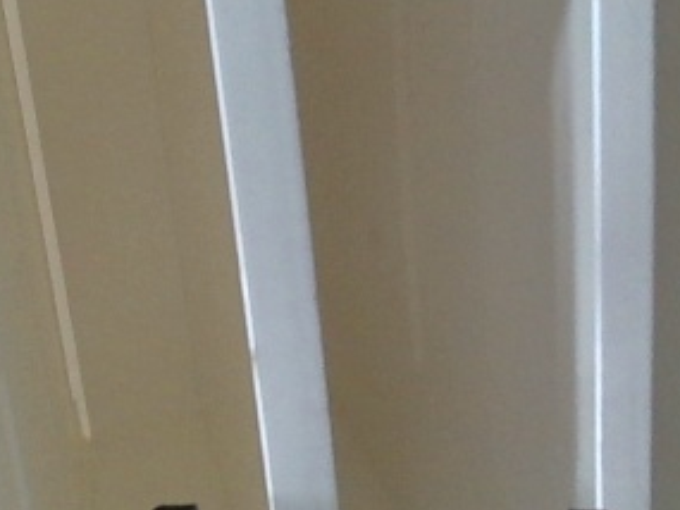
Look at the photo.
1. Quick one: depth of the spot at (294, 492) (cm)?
15.5
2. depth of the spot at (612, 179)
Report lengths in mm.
169
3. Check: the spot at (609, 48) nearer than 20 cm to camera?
yes
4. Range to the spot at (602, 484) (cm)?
18.5
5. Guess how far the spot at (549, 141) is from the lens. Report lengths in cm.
18.4
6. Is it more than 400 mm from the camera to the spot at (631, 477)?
no
